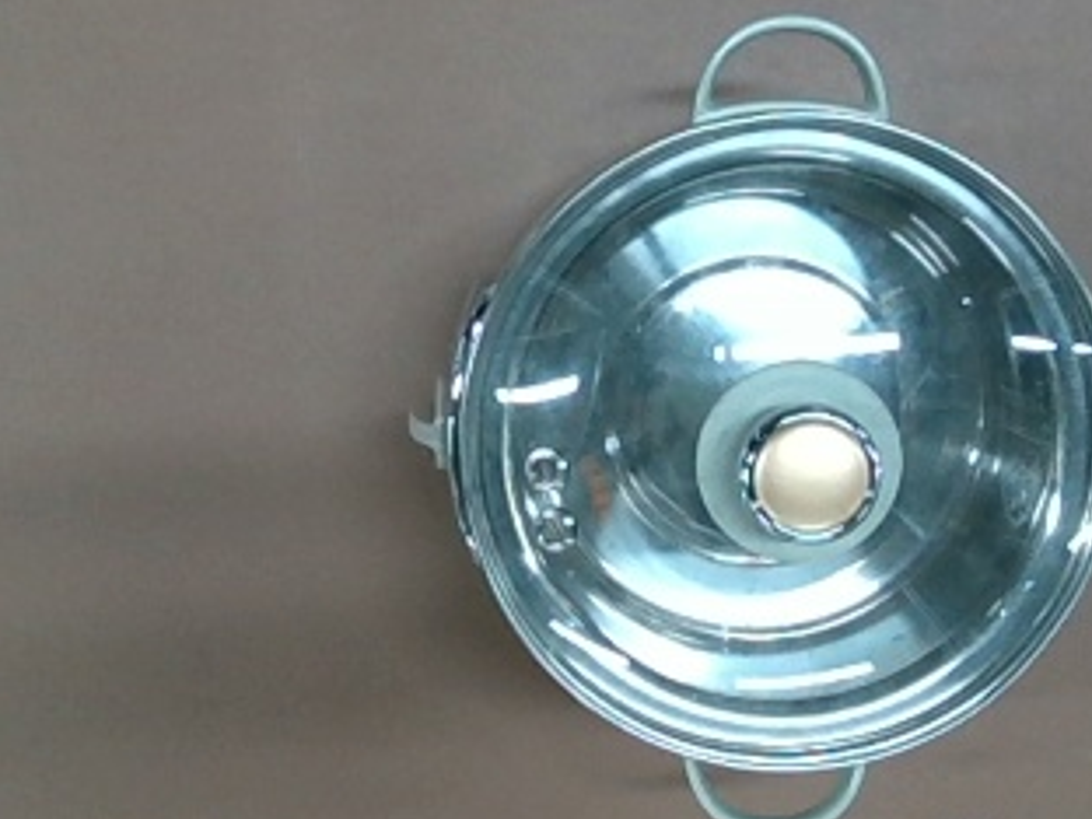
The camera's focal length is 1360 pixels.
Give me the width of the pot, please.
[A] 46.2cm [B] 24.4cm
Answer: [B] 24.4cm
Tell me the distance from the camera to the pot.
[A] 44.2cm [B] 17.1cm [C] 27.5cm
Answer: [A] 44.2cm
